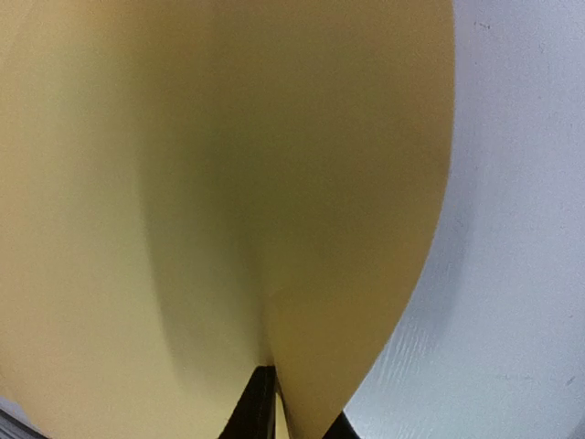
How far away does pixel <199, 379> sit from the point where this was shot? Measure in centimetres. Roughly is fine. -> 13cm
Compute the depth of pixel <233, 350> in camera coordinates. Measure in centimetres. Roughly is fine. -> 12cm
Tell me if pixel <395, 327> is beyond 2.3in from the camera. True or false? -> True
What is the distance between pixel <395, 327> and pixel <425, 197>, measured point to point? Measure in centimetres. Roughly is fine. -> 5cm
